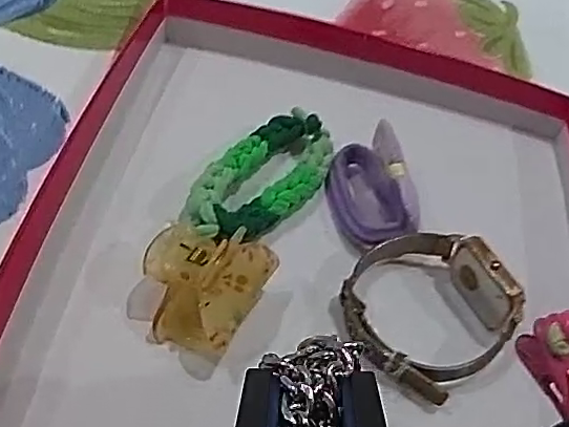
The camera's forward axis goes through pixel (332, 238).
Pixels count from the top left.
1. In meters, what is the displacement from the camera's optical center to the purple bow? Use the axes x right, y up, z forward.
(0.024, 0.016, 0.254)
